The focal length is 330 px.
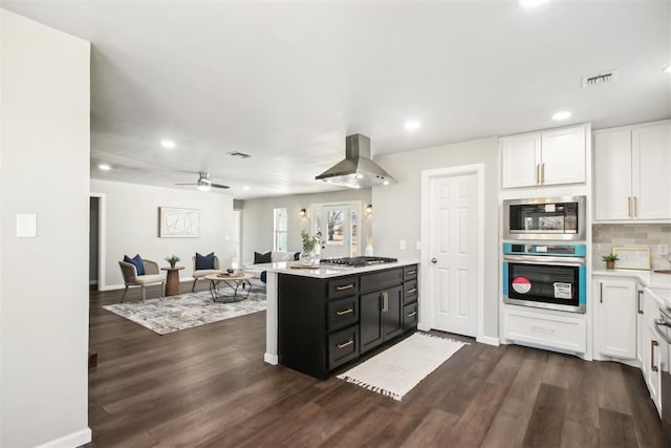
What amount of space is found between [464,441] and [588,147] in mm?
3044

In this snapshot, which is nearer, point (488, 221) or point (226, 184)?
point (488, 221)

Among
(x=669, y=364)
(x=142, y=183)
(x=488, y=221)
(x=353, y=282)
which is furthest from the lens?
(x=142, y=183)

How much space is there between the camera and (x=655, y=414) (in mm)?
2316

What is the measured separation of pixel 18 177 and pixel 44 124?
12.8 inches

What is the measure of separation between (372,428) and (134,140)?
13.6ft

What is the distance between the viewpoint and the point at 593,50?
2.04 m

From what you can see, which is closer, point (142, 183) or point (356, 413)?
point (356, 413)

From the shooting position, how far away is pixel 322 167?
575cm

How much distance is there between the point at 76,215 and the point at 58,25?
107 cm

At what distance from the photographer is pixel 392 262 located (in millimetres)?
3904

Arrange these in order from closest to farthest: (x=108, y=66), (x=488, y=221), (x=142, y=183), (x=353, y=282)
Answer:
(x=108, y=66) → (x=353, y=282) → (x=488, y=221) → (x=142, y=183)

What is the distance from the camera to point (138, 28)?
73.2 inches

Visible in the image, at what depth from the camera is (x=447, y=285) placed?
416 cm

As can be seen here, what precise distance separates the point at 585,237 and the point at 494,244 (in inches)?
33.3

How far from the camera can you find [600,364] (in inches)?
126

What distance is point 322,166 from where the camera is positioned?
5668 mm

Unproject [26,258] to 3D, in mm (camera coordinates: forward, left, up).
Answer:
(1757, 1658, -186)

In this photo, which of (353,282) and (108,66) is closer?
(108,66)

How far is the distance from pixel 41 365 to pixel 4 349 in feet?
0.63

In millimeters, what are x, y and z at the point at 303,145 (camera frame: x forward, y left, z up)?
(4352, 425, 1046)

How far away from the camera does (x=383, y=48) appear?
6.72 ft

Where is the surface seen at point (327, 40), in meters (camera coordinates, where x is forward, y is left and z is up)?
(1.96, 0.05, 1.10)
